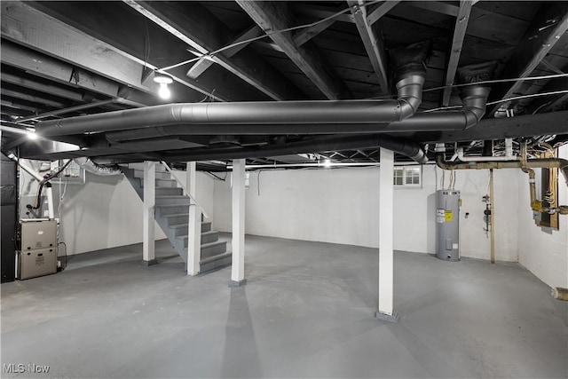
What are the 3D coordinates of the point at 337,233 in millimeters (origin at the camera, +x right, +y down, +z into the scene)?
(1312, 1085, 6512)

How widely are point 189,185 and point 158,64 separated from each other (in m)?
2.95

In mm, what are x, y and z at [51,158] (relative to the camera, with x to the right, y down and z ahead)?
(-3273, -438, 3758)

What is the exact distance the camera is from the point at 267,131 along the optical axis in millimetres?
1934

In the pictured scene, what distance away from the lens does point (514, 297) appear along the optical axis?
3.24 meters

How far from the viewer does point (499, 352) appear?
2.15m

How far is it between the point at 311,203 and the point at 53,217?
5.21m

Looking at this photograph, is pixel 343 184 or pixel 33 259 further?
pixel 343 184

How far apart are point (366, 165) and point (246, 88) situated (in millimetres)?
4443

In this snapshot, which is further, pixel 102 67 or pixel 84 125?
pixel 84 125

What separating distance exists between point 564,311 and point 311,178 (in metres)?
4.92

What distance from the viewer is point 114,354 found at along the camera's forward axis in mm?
2076

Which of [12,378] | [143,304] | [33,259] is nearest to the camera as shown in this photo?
[12,378]

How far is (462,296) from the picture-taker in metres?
3.29

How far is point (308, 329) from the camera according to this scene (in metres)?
2.48

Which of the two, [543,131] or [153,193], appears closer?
[543,131]

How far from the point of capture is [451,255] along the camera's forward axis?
195 inches

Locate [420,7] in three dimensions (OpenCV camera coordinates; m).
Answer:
(0.54, -0.72, 1.06)

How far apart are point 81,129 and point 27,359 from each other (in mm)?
1781

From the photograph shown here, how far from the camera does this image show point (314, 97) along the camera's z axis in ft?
7.48

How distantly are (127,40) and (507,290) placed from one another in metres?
4.71

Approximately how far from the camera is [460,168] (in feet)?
11.9

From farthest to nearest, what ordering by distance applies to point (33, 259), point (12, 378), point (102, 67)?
1. point (33, 259)
2. point (12, 378)
3. point (102, 67)
